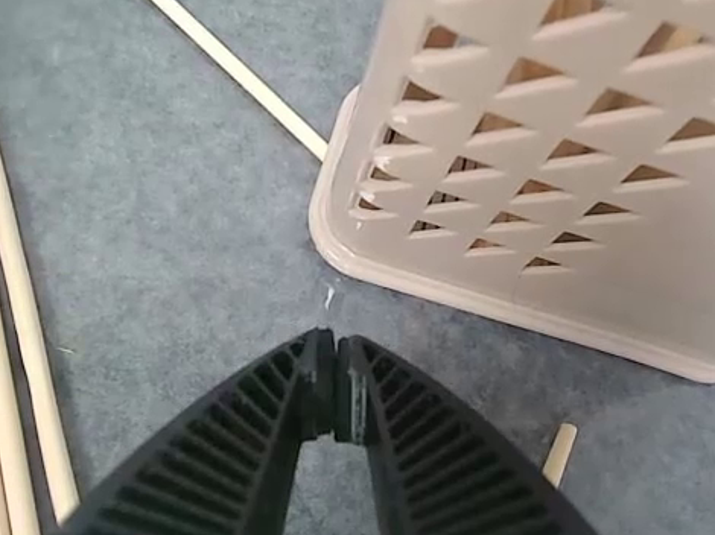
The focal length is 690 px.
Question: Could you work out the distance between the spot at pixel x=178, y=61 and the spot at pixel x=522, y=207 (cm)?
Answer: 13.6

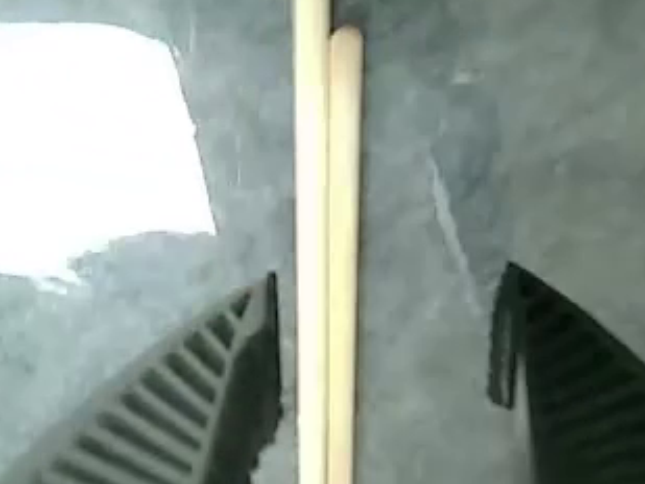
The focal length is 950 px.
Question: Could you work out the distance between the spot at pixel x=497, y=176 and the spot at pixel x=151, y=282 (cm)?
Answer: 6.7

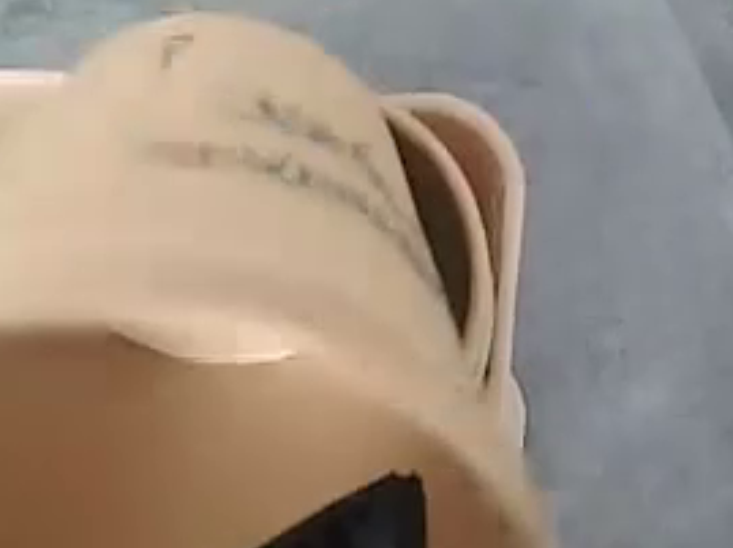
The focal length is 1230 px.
Question: Could you work out the distance between the spot at pixel x=287, y=9 and the spot at pixel x=494, y=162 (cm)?
Answer: 21.7

